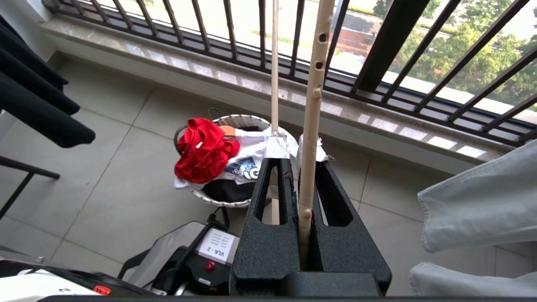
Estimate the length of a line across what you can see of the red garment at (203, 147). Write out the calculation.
Actual size ≈ 21.6 cm
Endpoints: (180, 178), (219, 128)
Size in the image = √((219 − 180)² + (178 − 128)²) = 63 px
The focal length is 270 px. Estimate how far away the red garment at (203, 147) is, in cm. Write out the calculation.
Depth = focal length × actual size / size in the image = 270 × 21.6 / 63 = 92.6 cm
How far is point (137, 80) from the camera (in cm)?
149.6
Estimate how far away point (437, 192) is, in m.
0.740
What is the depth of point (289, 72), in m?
1.106
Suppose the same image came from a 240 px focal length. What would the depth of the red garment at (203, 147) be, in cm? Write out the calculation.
Depth = focal length × actual size / size in the image = 240 × 21.6 / 63 = 82.3 cm
